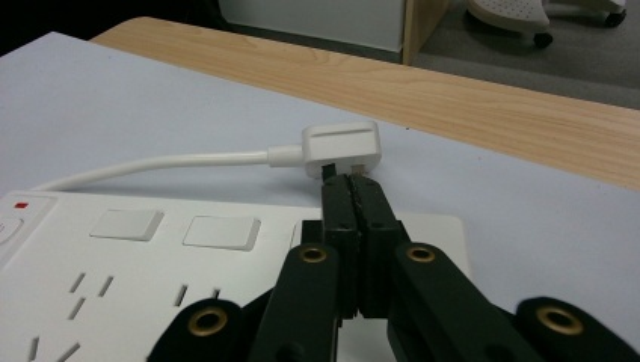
i need the depth for pixel <112, 86>
[A] 10.6 inches
[B] 15.1 inches
=> A
In this picture, how far from the camera is pixel <367, 196>?
[A] 3.4 inches
[B] 1.9 inches
=> A
Estimate the camera's range to pixel <228, 246>.
[A] 4.9 inches
[B] 10.4 inches
[C] 47.1 inches
[D] 22.2 inches
=> A
What is the distance between the camera and pixel <391, 263>?
[A] 2.0 inches
[B] 6.0 inches
[C] 4.2 inches
[D] 2.9 inches
=> D
I need to know: is pixel <112, 15> nearer the camera than pixel <141, 104> is?
[A] No
[B] Yes
=> A
I'd like the distance from the camera to pixel <618, 272>.
[A] 5.0 inches
[B] 2.8 inches
=> A
Based on this photo, what's the distance between pixel <112, 15> and pixel <618, 272>?
[A] 25.5 inches
[B] 13.7 inches
[C] 7.3 inches
[D] 47.8 inches
=> D
